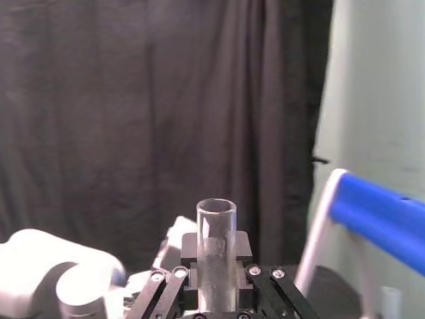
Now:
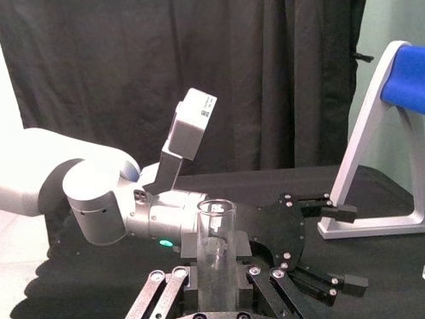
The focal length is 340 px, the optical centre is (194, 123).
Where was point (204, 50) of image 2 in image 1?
[179, 144]
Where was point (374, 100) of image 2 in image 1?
[324, 214]
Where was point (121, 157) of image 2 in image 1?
[109, 262]
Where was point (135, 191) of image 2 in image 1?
[125, 298]
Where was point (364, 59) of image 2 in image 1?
[320, 161]
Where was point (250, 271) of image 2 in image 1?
on the gripper
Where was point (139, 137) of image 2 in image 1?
[110, 223]
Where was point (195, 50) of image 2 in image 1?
[171, 143]
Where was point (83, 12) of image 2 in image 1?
[69, 101]
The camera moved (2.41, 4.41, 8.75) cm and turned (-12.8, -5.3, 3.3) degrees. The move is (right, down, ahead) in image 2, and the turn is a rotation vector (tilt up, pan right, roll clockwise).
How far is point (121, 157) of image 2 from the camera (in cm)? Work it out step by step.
Same point in image 1: (109, 262)
Lens distortion: small
Without the rotation = (109, 262) rotated by (12.8, 5.3, -3.3) degrees = (151, 181)
Disparity in x = 151 - 121 = 30 px
Pixels from centre = 151 - 194 = -43 px
Depth = (focal length · move right - pixels from centre · move ahead) / disparity = (340 · 2.41 - (-43) · 8.75) / 30 = (819.4 - (-376.25)) / 30 = 1195.65 / 30 = 39.9 cm
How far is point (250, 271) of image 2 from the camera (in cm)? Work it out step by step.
Same point in image 1: it moves with the camera, so can't triangulate
Depth by eye ≈ 14.8 cm
